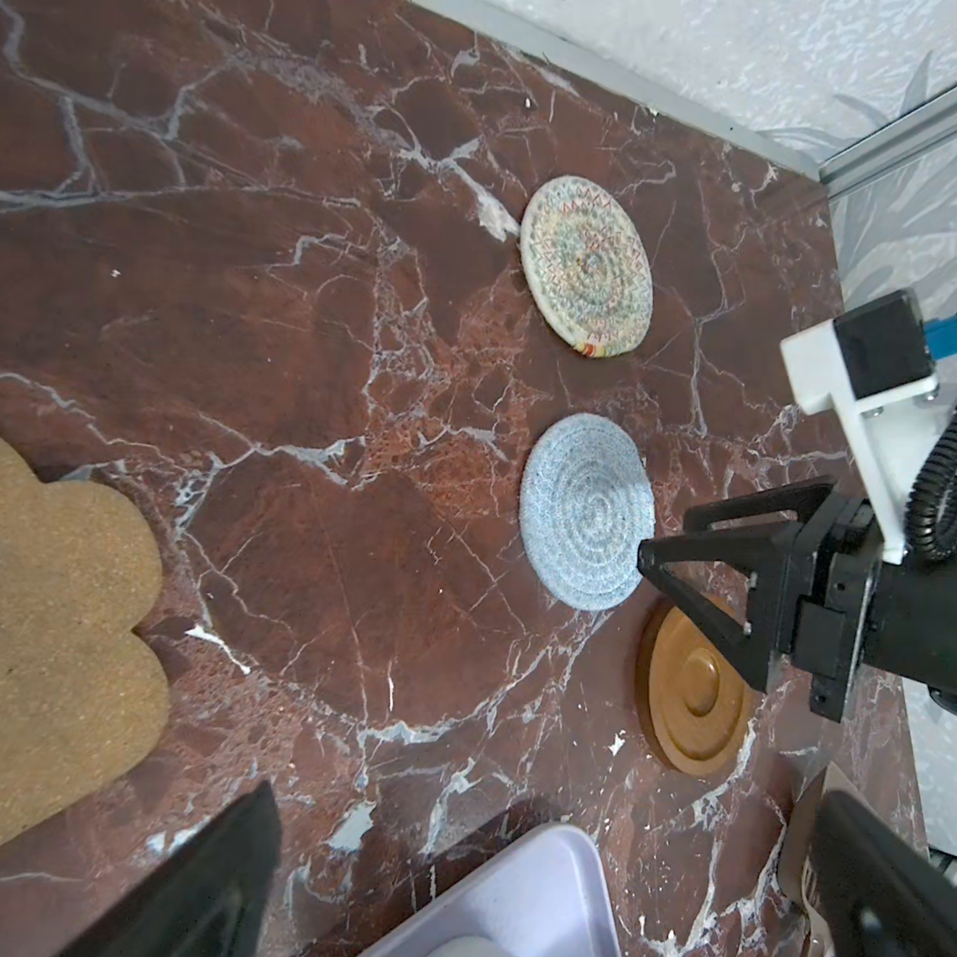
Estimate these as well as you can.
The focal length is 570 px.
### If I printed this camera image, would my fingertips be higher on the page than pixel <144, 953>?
yep

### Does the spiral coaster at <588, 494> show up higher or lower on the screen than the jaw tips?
higher

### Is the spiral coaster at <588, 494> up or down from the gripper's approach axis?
down

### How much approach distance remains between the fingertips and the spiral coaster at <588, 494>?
24 cm

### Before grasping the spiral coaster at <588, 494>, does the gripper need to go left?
nope

